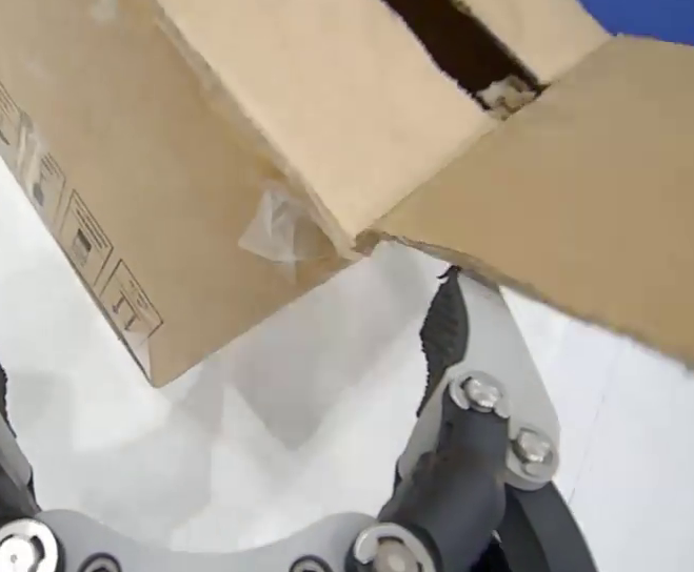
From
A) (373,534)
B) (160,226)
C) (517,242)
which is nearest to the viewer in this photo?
(373,534)

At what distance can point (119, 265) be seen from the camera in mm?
201

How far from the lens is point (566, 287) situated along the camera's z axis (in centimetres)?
12.0

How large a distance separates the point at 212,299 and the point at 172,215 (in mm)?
33

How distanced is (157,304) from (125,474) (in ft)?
0.268

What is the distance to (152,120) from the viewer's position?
14.7 cm

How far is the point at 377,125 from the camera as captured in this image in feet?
0.526

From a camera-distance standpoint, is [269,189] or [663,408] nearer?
[269,189]

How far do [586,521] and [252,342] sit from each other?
0.270 m

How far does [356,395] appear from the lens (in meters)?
0.314

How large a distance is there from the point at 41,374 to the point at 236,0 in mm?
178

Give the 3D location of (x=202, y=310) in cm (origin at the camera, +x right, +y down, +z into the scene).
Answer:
(-5.1, 1.0, 18.0)

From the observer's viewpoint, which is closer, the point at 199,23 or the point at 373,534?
the point at 373,534

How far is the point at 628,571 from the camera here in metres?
0.406

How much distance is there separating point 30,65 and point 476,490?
20.5 cm

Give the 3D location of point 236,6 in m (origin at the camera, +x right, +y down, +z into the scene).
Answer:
(-0.032, -0.086, 0.145)

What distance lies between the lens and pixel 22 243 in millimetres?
222

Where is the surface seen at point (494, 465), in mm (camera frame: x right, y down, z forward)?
(21, 26, 86)

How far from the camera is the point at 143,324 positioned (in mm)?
212

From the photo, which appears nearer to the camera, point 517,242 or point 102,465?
point 517,242

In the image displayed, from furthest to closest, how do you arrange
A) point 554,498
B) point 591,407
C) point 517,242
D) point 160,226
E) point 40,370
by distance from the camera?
point 591,407 → point 40,370 → point 160,226 → point 517,242 → point 554,498

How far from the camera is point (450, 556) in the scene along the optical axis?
0.238 ft

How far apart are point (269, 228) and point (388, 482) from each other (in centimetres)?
20.8
